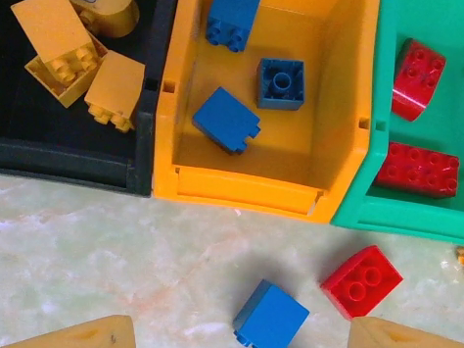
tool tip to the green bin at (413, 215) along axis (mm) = 151
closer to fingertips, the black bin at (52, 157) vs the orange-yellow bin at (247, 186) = orange-yellow bin
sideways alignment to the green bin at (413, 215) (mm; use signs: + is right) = 115
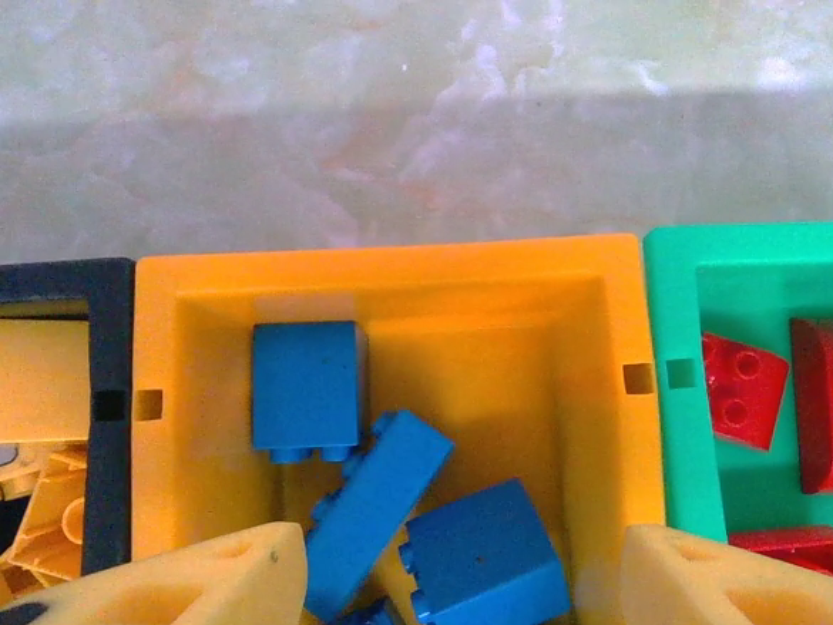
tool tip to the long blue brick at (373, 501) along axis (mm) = 53
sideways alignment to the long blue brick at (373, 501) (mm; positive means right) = -27
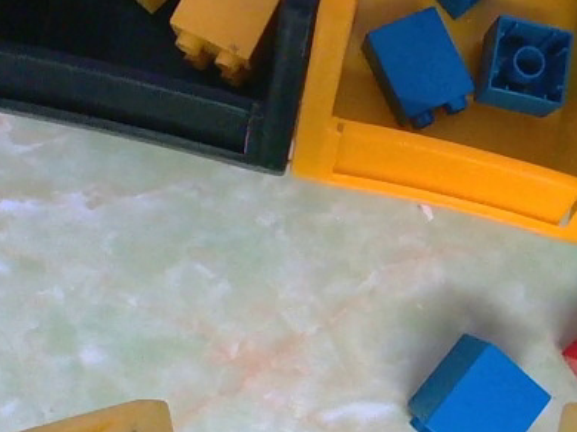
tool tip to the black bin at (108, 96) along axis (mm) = 123
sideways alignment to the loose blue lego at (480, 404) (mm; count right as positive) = 42
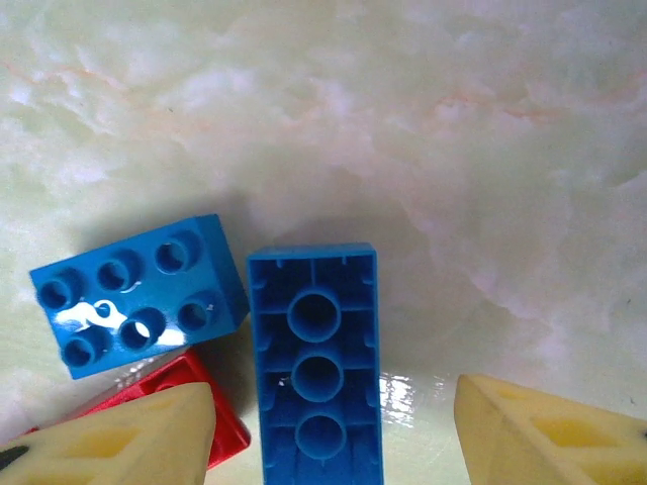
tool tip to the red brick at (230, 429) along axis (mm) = 9
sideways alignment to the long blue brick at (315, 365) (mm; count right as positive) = -5
